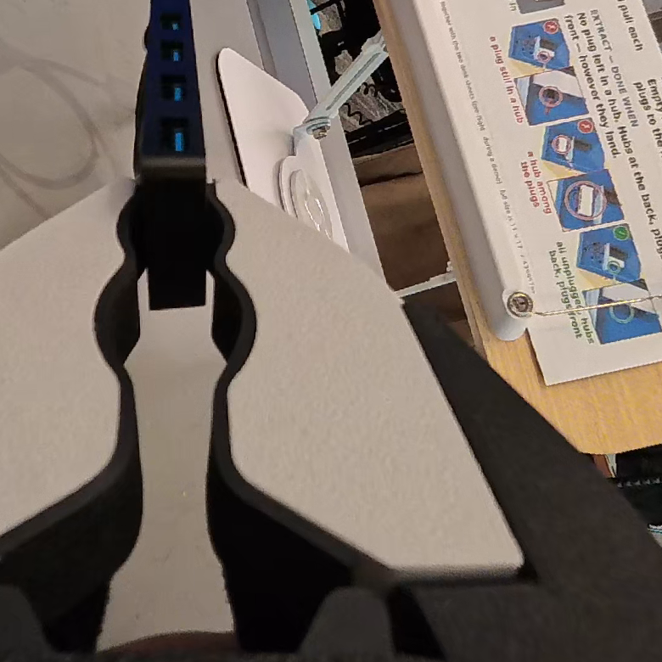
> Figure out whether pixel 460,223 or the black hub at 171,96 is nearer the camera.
Checking the black hub at 171,96 against pixel 460,223, the one with less depth is the black hub at 171,96.
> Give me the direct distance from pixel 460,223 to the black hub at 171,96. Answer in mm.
In the real scene, pixel 460,223 and the black hub at 171,96 are separated by 252 mm, point to point.
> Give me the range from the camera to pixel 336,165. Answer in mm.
The depth of pixel 336,165 is 625 mm.
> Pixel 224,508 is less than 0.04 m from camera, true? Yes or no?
no
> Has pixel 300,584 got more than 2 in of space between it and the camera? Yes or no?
yes
